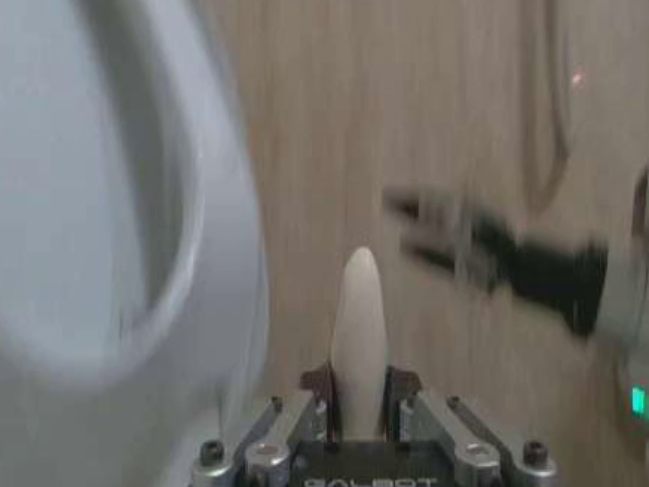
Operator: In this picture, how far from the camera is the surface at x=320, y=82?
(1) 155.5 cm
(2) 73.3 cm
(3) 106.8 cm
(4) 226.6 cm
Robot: 2
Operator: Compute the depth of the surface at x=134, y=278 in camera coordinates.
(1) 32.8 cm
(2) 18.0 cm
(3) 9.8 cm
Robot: 1
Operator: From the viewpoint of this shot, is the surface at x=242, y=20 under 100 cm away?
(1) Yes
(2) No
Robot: 1
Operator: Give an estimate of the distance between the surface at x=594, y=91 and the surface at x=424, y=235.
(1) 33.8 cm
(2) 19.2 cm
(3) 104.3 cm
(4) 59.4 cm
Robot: 1
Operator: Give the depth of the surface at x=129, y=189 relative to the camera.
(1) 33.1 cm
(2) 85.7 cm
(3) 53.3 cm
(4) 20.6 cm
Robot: 1
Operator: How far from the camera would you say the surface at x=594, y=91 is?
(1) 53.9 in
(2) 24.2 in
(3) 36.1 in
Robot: 2
